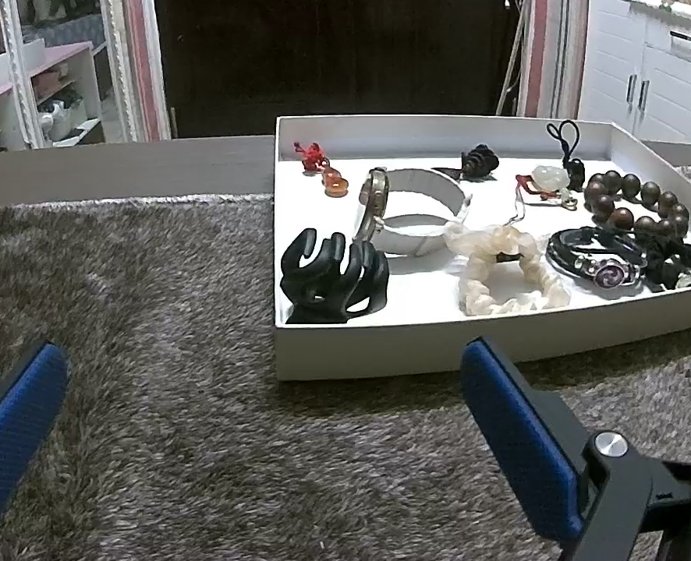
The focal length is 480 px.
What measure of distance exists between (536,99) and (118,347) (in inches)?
73.79

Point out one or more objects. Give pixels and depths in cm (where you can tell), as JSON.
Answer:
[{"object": "black cord bracelet", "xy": [600, 259]}, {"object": "rug", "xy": [183, 492], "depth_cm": 15.7}, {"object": "cream scrunchie", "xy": [505, 269], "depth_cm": 26.7}, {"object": "white-strap watch", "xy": [408, 210], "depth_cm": 31.9}, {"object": "white tray", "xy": [510, 347]}, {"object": "dark wooden bead bracelet", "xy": [634, 200]}]

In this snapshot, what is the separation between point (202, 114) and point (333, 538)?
71.57 inches

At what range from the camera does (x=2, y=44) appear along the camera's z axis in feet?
3.69

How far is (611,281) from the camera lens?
0.26 metres

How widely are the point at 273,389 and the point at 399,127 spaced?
0.845 feet

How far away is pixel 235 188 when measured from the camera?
0.34 m

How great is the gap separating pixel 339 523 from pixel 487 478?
0.06 metres

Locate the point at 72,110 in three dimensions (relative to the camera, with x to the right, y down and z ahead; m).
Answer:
(-1.204, -0.743, 1.801)

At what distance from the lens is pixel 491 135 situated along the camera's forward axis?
1.286ft

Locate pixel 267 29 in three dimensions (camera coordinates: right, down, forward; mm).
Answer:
(-262, -899, 1553)

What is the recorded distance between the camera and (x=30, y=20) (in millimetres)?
1267

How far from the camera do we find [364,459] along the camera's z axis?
6.95 inches

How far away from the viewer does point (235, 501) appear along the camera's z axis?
0.516ft

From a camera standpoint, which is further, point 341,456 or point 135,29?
point 135,29

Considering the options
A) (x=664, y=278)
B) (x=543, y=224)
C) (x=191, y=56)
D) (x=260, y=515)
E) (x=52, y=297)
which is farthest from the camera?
(x=191, y=56)

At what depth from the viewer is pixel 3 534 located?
125 millimetres

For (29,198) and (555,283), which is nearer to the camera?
(555,283)
